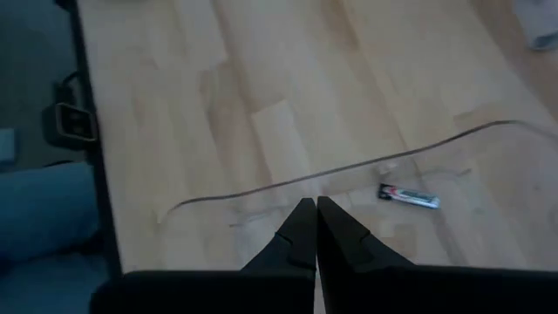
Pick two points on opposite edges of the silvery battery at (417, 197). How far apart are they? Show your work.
Real size ≈ 4.9 cm
Edge pixels: (379, 190), (439, 202)
Size in the image = √((439 - 379)² + (202 - 190)²) = 61 px
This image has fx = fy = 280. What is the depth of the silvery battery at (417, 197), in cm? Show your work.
Distance from the camera = focal length · real size / size in the image = 280 · 4.9 / 61 = 22.5 cm
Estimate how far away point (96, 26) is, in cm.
40.0
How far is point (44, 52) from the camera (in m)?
1.621
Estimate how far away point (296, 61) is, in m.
0.308
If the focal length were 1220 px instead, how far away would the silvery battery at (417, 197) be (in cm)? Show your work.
Distance from the camera = focal length · real size / size in the image = 1220 · 4.9 / 61 = 98.0 cm
